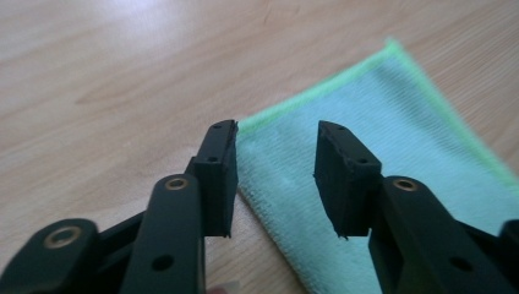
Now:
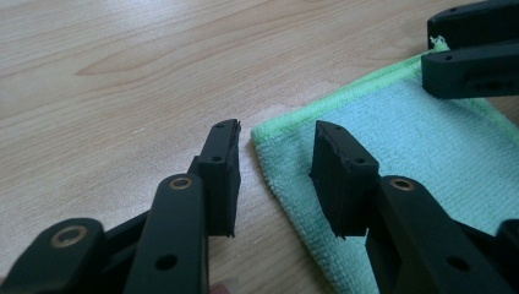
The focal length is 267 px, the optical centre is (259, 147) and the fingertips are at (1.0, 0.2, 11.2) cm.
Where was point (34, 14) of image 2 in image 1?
[40, 57]
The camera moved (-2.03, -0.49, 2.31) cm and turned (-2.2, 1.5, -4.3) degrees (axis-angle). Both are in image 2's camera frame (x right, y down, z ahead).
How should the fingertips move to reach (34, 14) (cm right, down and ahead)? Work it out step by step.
Match in image 1: (40, 57)
Lens distortion: small
With the camera's turn undone = (40, 57) rotated by (2.2, -1.5, 4.3) degrees = (33, 26)
Shift in y = 26 − 14 = 12 px
Pixels from centre = 26 − 147 = -121 px
Depth = (focal length × move down − pixels from centre × move ahead) / shift = (267 × (-0.49) − (-121) × 2.31) / 12 = (-130.83 − (-279.51)) / 12 = 148.68 / 12 = 12.4 cm
Right of the camera = (x − centre x) × depth / focal length = (34 − 259) × 12.4 / 267 = -10.4 cm
Down from the camera = (y − centre y) × depth / focal length = (14 − 147) × 12.4 / 267 = -6.2 cm
Offset = (right, down, depth) − fingertips = (-10.4, -6.2, 12.4) − (1.0, 0.2, 11.2) = (-11.4, -6.4, 1.2) cm
Between the fingers? no
